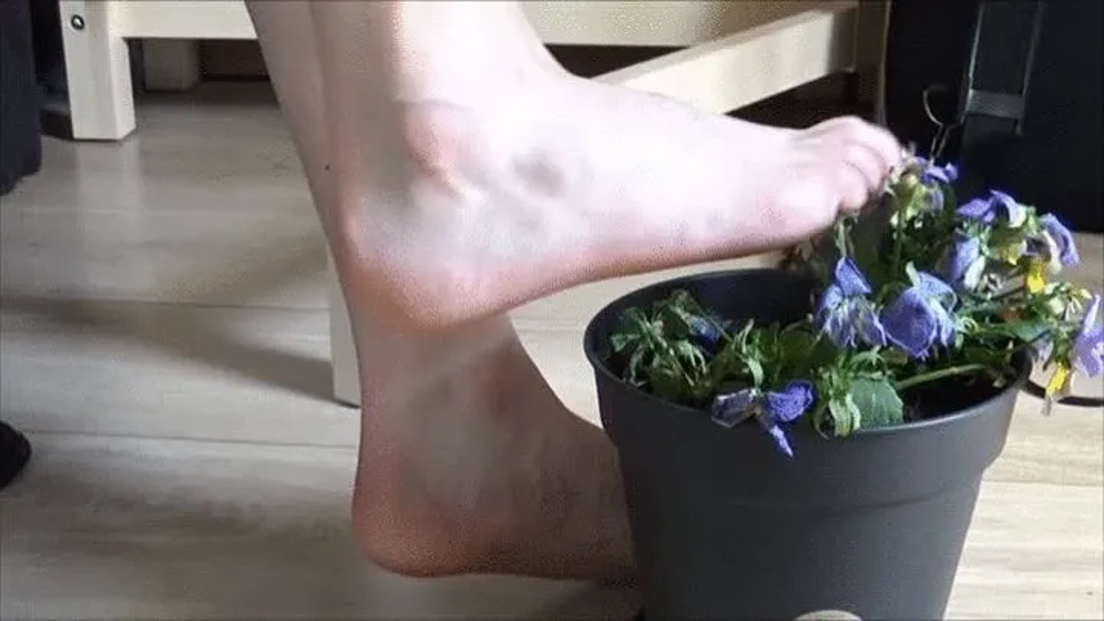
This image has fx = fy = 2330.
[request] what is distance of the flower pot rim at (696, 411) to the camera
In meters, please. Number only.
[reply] 0.954
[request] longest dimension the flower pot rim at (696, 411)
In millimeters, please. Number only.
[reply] 191
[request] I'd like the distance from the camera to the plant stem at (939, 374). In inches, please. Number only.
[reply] 38.3
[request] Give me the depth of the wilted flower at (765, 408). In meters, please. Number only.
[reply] 0.933
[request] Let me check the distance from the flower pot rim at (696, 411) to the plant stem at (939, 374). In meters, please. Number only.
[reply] 0.105
